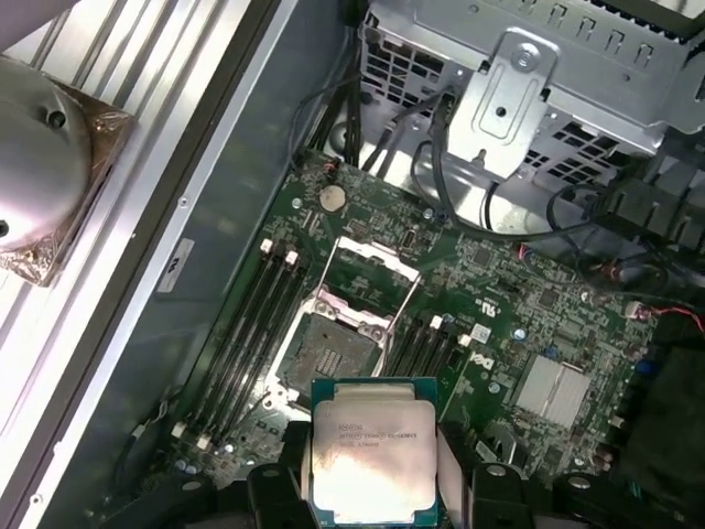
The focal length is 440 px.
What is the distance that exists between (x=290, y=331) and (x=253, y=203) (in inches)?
3.87

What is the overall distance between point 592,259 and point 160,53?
0.389 metres

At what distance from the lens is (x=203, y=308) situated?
0.296 metres

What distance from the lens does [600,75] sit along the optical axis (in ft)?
0.848

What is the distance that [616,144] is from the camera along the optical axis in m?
0.266

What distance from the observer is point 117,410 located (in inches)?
9.38

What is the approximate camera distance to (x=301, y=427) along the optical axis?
0.147 meters

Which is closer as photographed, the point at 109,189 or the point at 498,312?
the point at 498,312

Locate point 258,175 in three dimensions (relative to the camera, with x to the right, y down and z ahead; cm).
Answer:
(-5.8, -6.0, 27.8)

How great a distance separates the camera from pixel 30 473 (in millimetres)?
180

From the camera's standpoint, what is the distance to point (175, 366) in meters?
0.305

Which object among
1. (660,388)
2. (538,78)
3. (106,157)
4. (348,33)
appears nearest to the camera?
(538,78)

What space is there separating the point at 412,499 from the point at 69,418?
14.3 cm

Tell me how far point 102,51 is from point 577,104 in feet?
1.222

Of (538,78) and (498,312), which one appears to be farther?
(498,312)

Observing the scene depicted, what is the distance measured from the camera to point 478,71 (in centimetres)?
26.2

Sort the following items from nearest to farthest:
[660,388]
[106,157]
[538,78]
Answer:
1. [538,78]
2. [660,388]
3. [106,157]

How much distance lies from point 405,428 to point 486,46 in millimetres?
226

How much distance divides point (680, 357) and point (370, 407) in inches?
10.18

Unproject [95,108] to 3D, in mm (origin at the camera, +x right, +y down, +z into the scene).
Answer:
(-208, -131, 353)

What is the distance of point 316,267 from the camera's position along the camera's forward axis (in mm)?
334

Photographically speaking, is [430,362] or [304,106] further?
[430,362]

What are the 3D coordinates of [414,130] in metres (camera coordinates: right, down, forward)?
(0.052, -0.112, 0.353)
